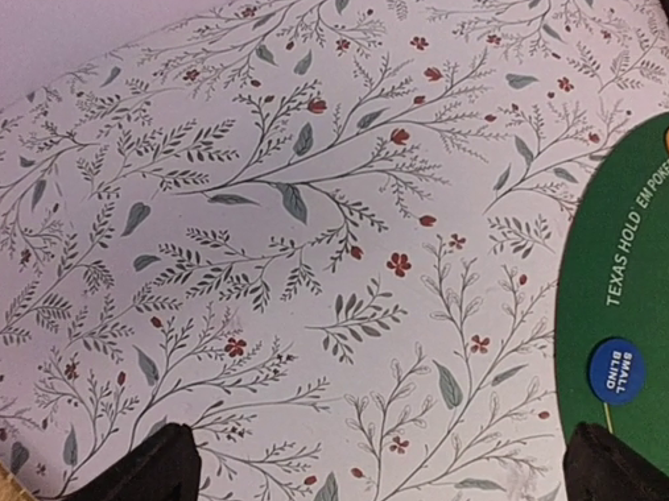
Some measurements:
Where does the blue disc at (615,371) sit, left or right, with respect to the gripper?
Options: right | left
right
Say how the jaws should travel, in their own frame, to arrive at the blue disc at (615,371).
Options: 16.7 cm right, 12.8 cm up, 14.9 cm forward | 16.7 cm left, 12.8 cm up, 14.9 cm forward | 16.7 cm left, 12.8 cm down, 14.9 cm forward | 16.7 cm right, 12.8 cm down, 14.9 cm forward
16.7 cm right, 12.8 cm down, 14.9 cm forward
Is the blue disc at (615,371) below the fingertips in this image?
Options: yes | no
no
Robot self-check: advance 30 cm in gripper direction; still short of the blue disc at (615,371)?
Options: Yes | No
No
